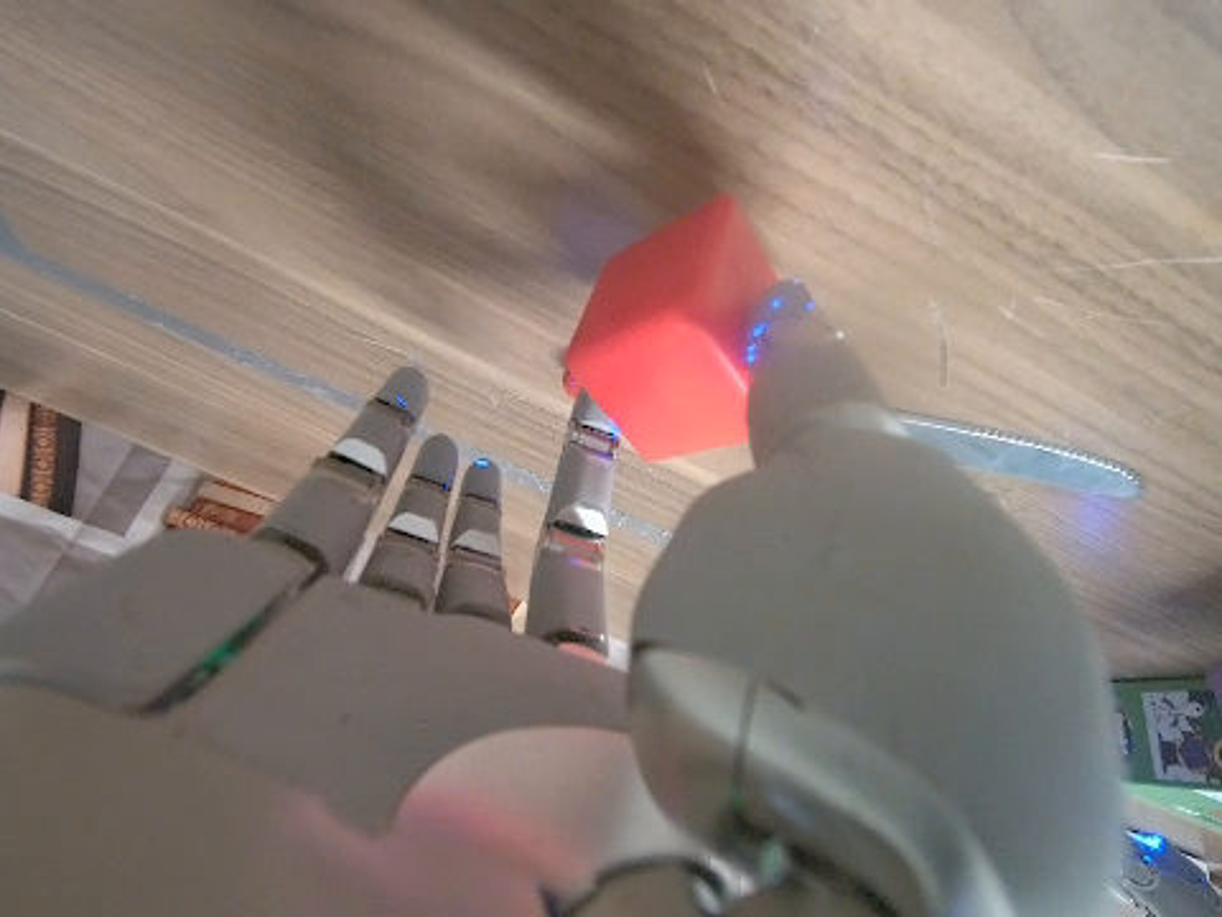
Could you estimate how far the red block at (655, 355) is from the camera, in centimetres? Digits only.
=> 12.8
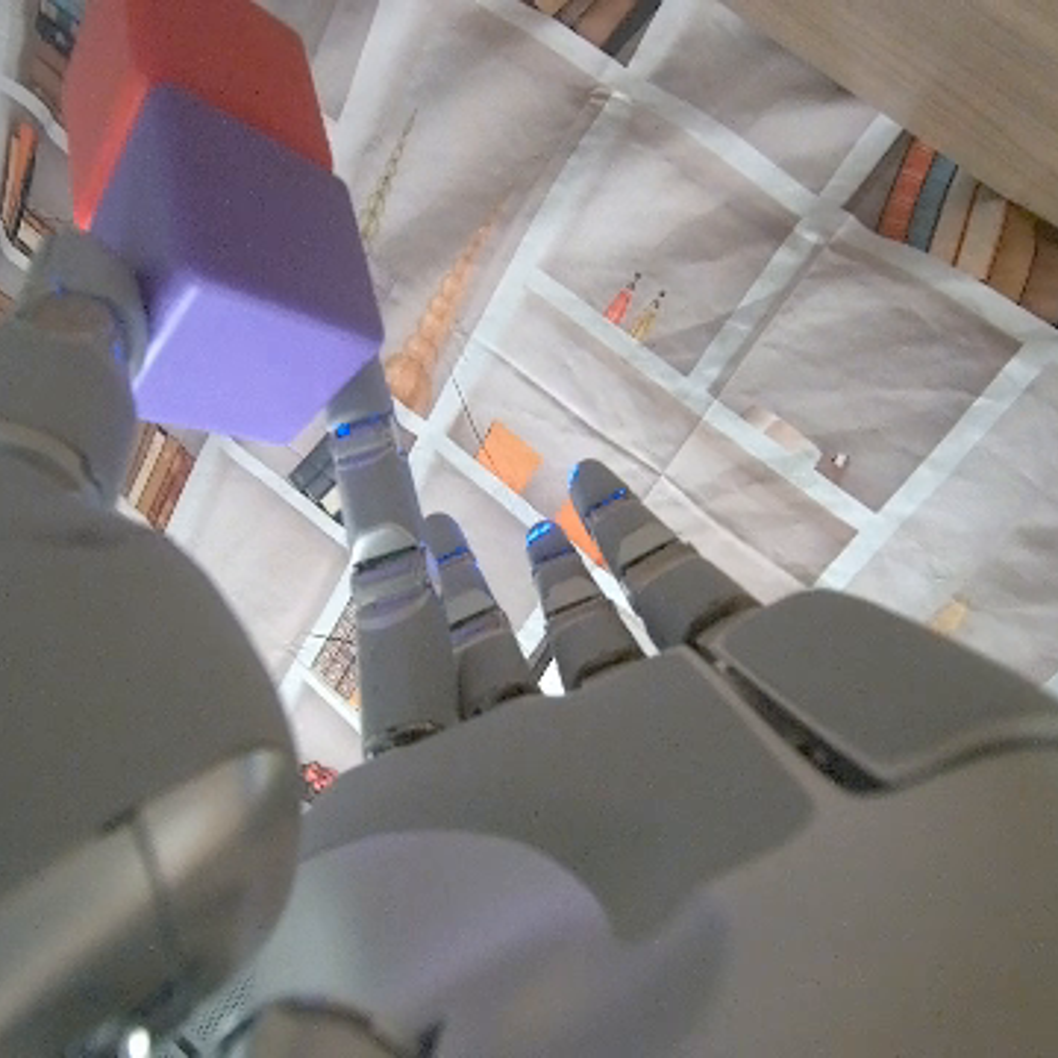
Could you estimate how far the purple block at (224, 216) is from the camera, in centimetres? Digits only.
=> 11.4
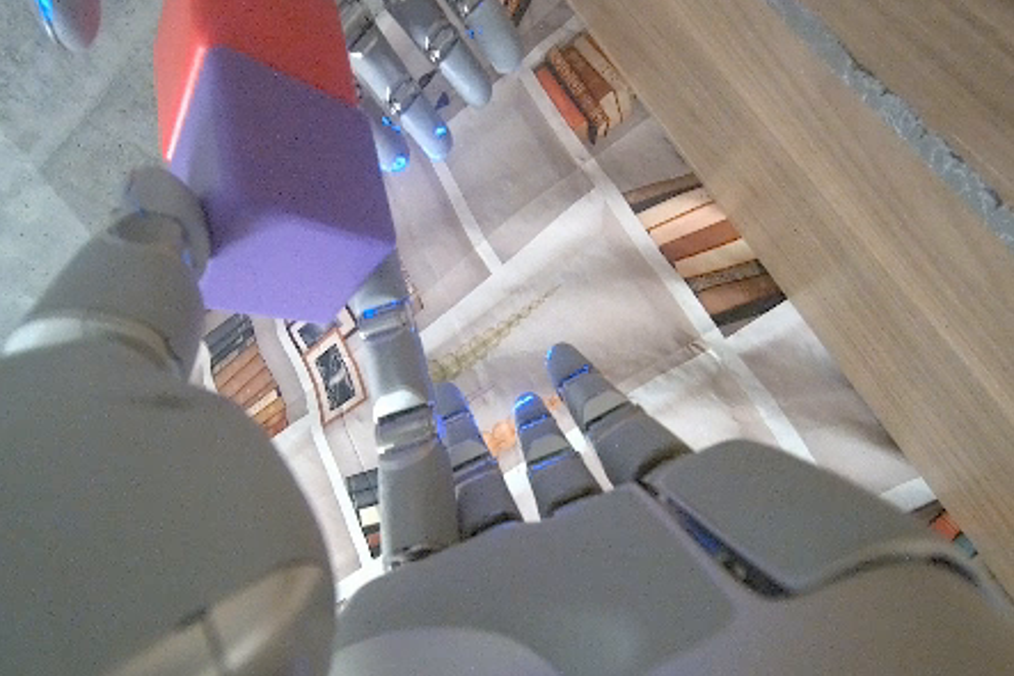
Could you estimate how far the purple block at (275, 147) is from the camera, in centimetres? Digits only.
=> 11.6
